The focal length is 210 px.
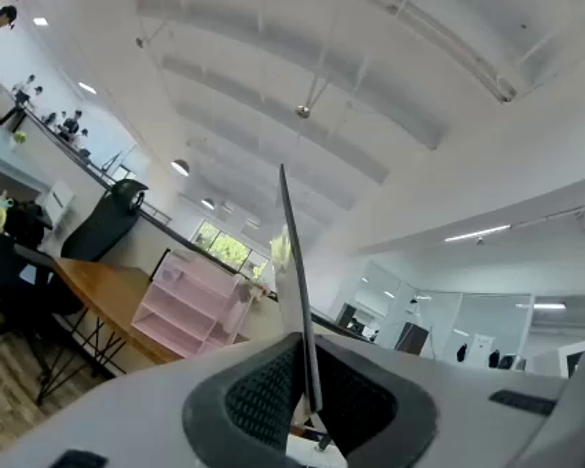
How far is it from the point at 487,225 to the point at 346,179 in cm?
337.1

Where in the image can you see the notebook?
[296, 259]

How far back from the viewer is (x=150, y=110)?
4181 millimetres

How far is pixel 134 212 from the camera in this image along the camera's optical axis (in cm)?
100.9

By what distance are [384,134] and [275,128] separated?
228.1cm

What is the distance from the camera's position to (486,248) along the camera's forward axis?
239.3 cm

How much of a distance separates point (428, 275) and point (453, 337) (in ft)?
4.528

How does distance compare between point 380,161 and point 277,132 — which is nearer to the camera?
point 380,161

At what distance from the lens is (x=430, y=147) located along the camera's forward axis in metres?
2.388

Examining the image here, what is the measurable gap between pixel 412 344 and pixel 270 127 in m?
4.426

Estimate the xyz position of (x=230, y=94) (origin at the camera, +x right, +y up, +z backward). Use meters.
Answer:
(-1.281, 2.819, -3.666)

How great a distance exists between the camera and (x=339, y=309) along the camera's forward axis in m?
3.725

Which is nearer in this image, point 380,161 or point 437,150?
point 437,150

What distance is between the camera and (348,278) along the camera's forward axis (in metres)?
3.879

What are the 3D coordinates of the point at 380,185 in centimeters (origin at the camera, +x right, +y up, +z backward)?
(176.1, 98.4, -389.1)

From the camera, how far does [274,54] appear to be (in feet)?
7.642

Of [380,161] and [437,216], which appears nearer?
[437,216]

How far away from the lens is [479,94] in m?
1.475
